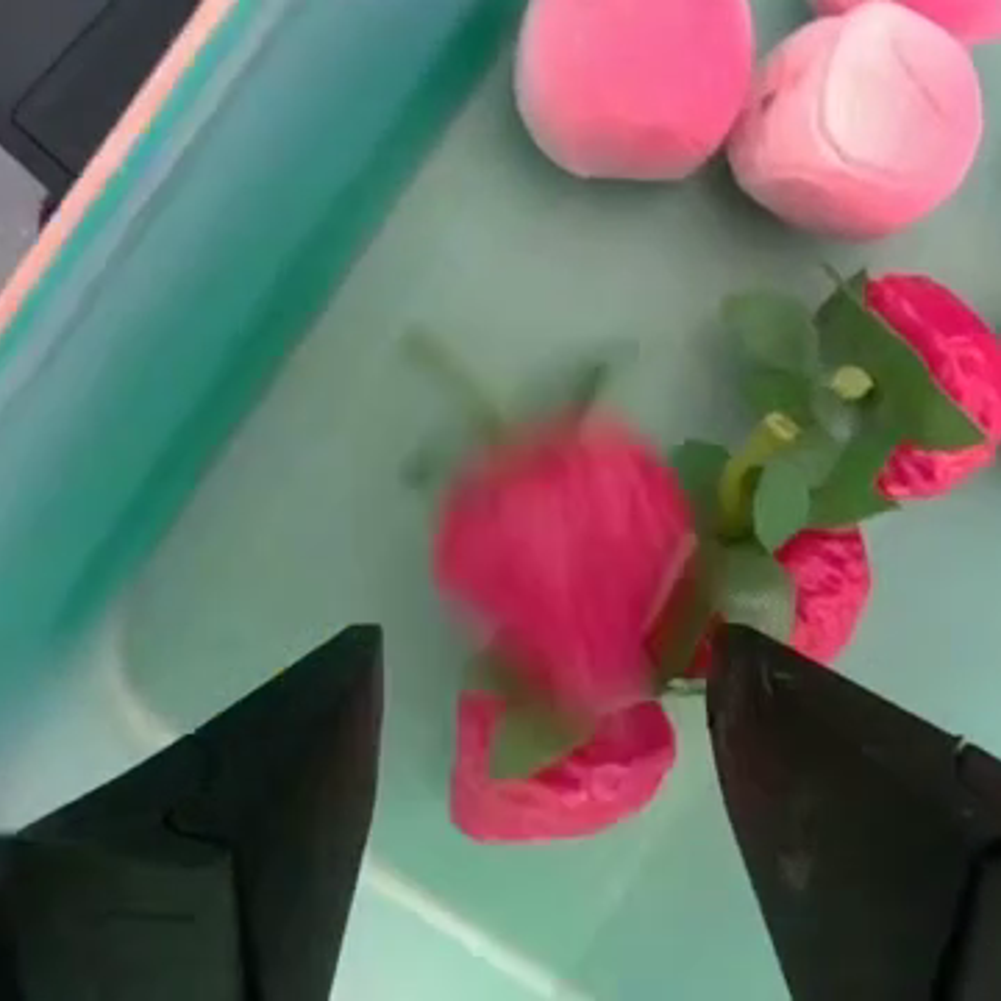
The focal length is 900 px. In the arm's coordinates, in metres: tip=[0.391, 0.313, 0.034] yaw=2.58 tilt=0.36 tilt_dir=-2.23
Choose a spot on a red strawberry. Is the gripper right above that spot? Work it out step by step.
Red strawberry: at (563, 557)
Spot straight below the gripper: (552, 667)
Gap right in the picture: about 0.001 m
Gap up in the picture: about 0.014 m
Picture right, in the arm's axes = (cos(yaw), sin(yaw)) = (cos(2.58), sin(2.58)) = (-0.846, 0.533)
Picture up, in the arm's axes = (-sin(yaw), cos(yaw)) = (-0.533, -0.846)
Move = gap right * picture right + gap up * picture up = 0.001 * (-0.846, 0.533) + 0.014 * (-0.533, -0.846) = (-0.008, -0.011) m
New position = tip + move = (0.391, 0.313) + (-0.008, -0.011) = (0.383, 0.302) m
Length of the move = sqrt((-0.008)^2 + (-0.011)^2) = 0.014 m
Lined up (within 0.02 m)? 0.014 < 0.02, so yes
